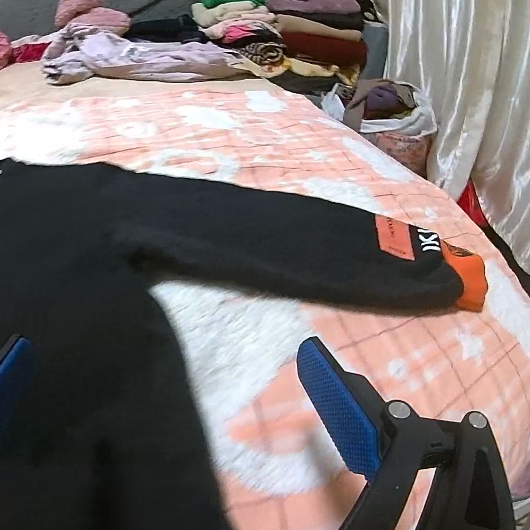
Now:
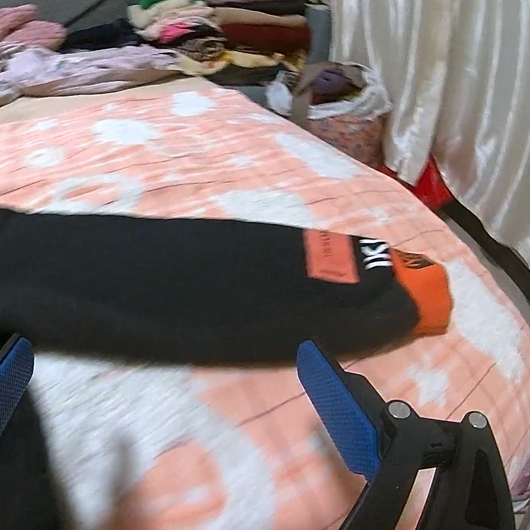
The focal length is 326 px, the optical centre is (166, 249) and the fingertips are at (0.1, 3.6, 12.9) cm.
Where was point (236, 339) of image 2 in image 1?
[332, 283]
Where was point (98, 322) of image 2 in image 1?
[227, 257]
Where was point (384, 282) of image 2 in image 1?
[436, 263]
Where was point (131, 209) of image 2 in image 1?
[232, 179]
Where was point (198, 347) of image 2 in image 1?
[301, 287]
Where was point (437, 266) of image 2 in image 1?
[476, 257]
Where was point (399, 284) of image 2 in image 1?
[447, 266]
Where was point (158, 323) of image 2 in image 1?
[274, 263]
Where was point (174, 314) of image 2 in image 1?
[284, 259]
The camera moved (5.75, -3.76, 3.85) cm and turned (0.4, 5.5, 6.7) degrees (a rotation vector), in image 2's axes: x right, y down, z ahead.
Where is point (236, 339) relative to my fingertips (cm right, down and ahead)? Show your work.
Match in image 1: (332, 283)
Lens distortion: noticeable, but triangulation still works here
With the camera's turn undone = (332, 283) rotated by (-0.4, -5.5, -6.7) degrees = (297, 267)
Parallax in y = 267 − 339 = -72 px
Pixels from centre = 267 − 249 = 18 px
Depth = (focal length × move down − pixels from centre × move ahead) ÷ parallax = (326 × (-3.76) − 18 × 3.85) ÷ (-72) = (-1225.76 − 69.3) ÷ (-72) = -1295.06 ÷ (-72) = 18.0 cm
Right of the camera ≈ 4.1 cm
Down from the camera ≈ 5.2 cm
Offset = (right, down, depth) − fingertips = (4.1, 5.2, 18.0) − (0.1, 3.6, 12.9) = (4.0, 1.6, 5.1) cm
Would the fingertips close on that exact spot? no
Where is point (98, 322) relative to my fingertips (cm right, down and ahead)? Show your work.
Match in image 1: (227, 257)
Lens distortion: small
With the camera's turn undone = (227, 257) rotated by (-0.4, -5.5, -6.7) degrees = (196, 254)
Parallax in x = 196 − 98 = 98 px
Pixels from centre = 196 − 166 = 30 px
Depth = (focal length × move right − pixels from centre × move ahead) ÷ parallax = (326 × 5.75 − 30 × 3.85) ÷ 98 = (1874.5 − 115.5) ÷ 98 = 1759 ÷ 98 = 17.9 cm
Right of the camera ≈ -3.8 cm
Down from the camera ≈ 4.2 cm
Offset = (right, down, depth) − fingertips = (-3.8, 4.2, 17.9) − (0.1, 3.6, 12.9) = (-3.9, 0.6, 5.0) cm
Would the fingertips close on that exact spot? no
